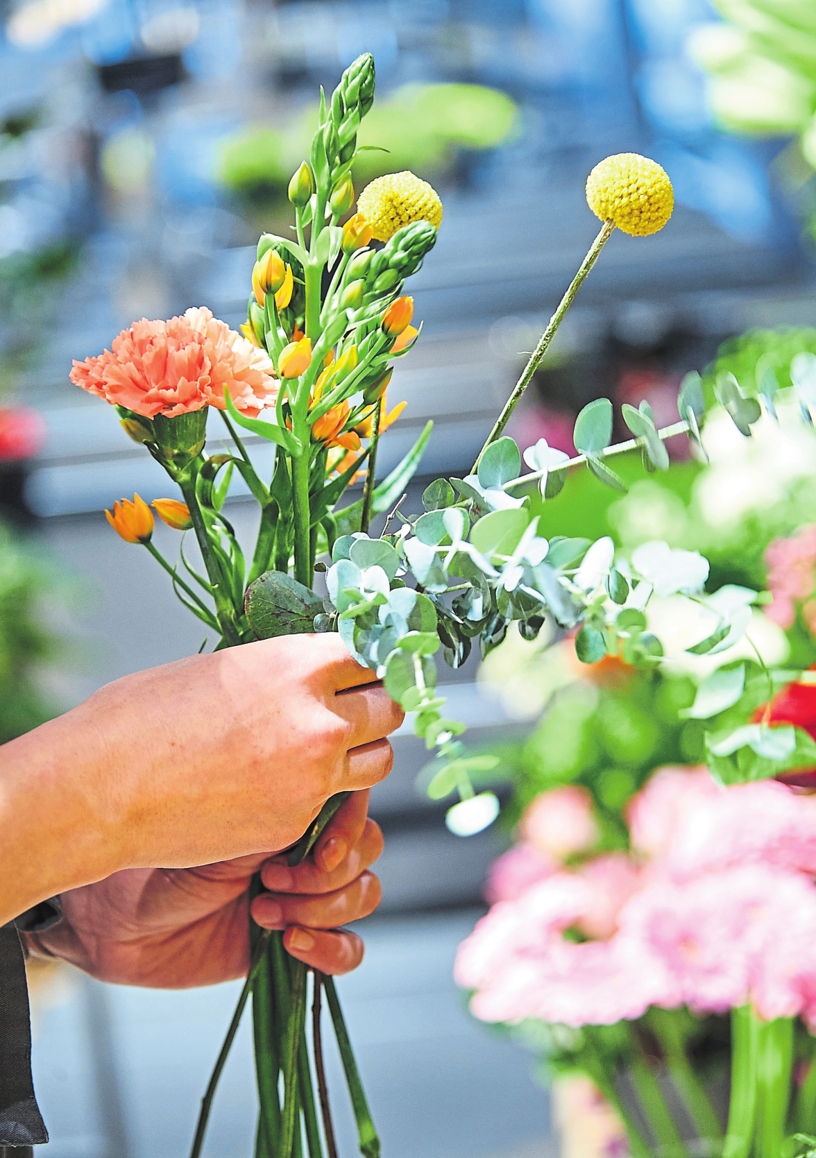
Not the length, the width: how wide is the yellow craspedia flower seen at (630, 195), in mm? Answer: Approximately 28 mm.
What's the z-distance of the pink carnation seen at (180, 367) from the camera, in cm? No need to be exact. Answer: Approximately 46 cm.
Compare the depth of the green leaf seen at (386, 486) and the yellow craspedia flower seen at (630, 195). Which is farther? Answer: The green leaf.
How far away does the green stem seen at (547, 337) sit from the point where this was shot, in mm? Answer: Approximately 466 mm.
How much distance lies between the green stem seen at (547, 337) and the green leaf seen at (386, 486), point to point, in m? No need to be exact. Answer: Approximately 0.10 m.
